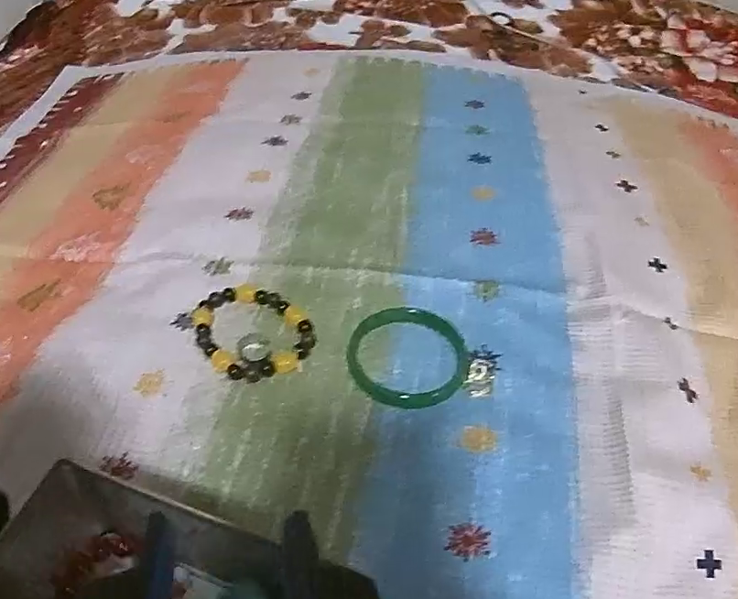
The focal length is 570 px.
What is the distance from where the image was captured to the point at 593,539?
25.0cm

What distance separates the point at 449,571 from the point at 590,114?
538 mm

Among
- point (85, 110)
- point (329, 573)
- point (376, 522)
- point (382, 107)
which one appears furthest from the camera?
point (85, 110)

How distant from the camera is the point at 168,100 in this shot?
617 mm

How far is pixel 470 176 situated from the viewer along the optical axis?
0.483m

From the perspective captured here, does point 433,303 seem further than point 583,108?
No

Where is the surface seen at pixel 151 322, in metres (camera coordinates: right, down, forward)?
(-0.144, 0.014, 0.355)

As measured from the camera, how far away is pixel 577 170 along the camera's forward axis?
0.498m

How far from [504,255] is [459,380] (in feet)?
0.400

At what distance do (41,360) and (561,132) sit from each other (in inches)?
20.67

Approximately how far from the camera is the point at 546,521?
25.9 cm

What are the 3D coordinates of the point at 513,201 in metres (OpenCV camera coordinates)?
(0.122, -0.083, 0.455)

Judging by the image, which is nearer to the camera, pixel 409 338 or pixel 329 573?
pixel 329 573

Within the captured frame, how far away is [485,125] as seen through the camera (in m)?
0.555

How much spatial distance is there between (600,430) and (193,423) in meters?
0.234

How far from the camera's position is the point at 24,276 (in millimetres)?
396

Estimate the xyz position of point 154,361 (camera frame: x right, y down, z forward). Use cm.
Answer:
(-13.2, 3.7, 32.9)

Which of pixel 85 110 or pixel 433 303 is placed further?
pixel 85 110

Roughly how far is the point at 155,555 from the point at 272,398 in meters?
0.225

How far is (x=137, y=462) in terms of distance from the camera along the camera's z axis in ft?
0.910

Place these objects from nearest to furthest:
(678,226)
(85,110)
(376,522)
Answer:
(376,522), (678,226), (85,110)

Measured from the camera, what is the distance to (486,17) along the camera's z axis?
80.0cm

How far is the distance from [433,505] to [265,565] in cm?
9.8
